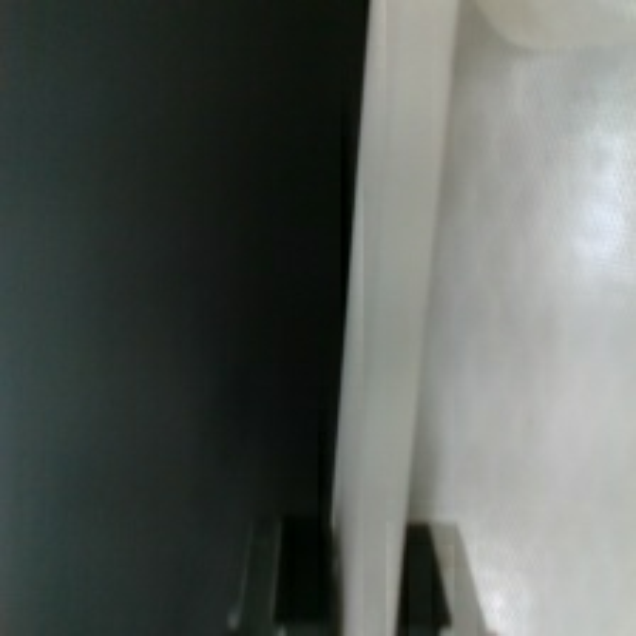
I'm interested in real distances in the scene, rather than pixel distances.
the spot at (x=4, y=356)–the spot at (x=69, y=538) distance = 3 centimeters
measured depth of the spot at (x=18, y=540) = 11 centimeters
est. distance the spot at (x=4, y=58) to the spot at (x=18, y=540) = 6 centimeters
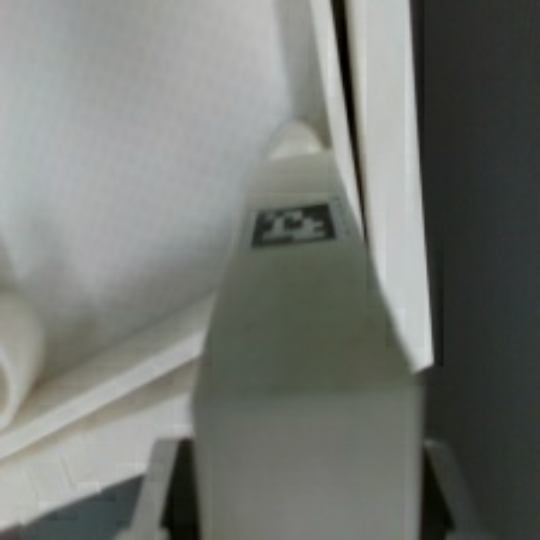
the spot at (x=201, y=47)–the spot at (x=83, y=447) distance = 13 centimeters
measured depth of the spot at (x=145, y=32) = 18 centimeters
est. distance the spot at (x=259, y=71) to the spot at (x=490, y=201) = 12 centimeters
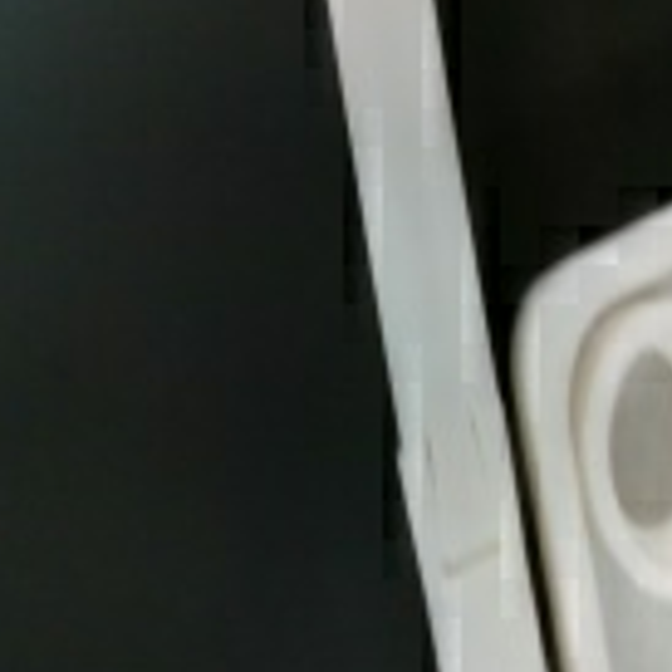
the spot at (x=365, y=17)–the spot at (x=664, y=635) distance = 10 centimeters
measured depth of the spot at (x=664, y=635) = 18 centimeters
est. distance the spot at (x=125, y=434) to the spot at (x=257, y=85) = 6 centimeters
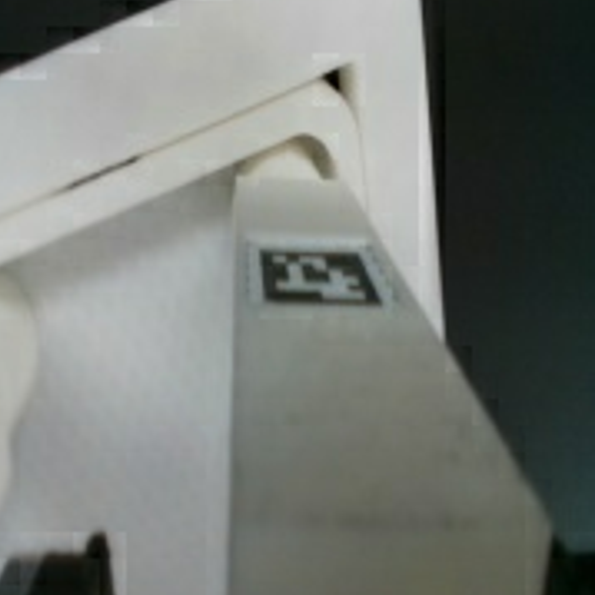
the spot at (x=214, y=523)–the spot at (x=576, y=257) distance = 15 centimeters
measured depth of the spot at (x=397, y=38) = 15 centimeters
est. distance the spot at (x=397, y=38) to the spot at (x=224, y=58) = 5 centimeters
